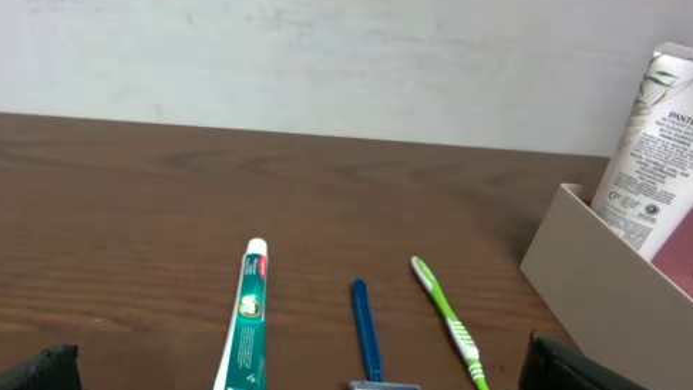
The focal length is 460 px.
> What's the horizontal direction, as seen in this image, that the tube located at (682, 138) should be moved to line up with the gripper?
left
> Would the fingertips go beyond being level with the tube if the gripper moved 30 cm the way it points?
Yes
